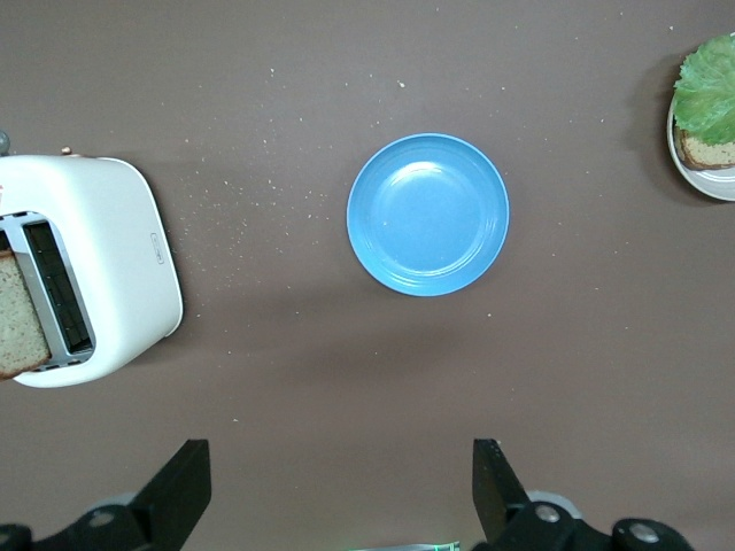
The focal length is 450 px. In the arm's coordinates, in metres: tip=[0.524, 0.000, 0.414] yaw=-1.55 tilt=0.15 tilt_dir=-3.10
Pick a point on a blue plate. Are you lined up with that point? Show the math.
Blue plate: pixel (427, 206)
Going straight down, the gripper lands at: (361, 254)
Error right in the picture ≈ 0.083 m
Error up in the picture ≈ 0.056 m
Picture right, in the arm's axes = (cos(yaw), sin(yaw)) = (cos(-1.55), sin(-1.55)) = (0.021, -1.000)
Picture up, in the arm's axes = (-sin(yaw), cos(yaw)) = (1.000, 0.021)
Move = error right × picture right + error up × picture up = 0.083 × (0.021, -1.000) + 0.056 × (1.000, 0.021) = (0.058, -0.082) m
New position = tip + move = (0.524, 0.000) + (0.058, -0.082) = (0.582, -0.082) m
Distance to move = √(0.058² + (-0.082)²) = 0.100 m
Lined up (within 0.02 m)? 0.100 ≥ 0.02, so no
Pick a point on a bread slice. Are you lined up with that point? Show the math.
Bread slice: pixel (24, 347)
Going straight down, the gripper lands at: (361, 254)
Error right in the picture ≈ -0.306 m
Error up in the picture ≈ -0.049 m
Picture right, in the arm's axes = (cos(yaw), sin(yaw)) = (cos(-1.55), sin(-1.55)) = (0.021, -1.000)
Picture up, in the arm's axes = (-sin(yaw), cos(yaw)) = (1.000, 0.021)
Move = error right × picture right + error up × picture up = -0.306 × (0.021, -1.000) + (-0.049) × (1.000, 0.021) = (-0.055, 0.305) m
New position = tip + move = (0.524, 0.000) + (-0.055, 0.305) = (0.469, 0.305) m
Distance to move = √((-0.055)² + 0.305²) = 0.310 m
Lined up (within 0.02 m)? 0.310 ≥ 0.02, so no
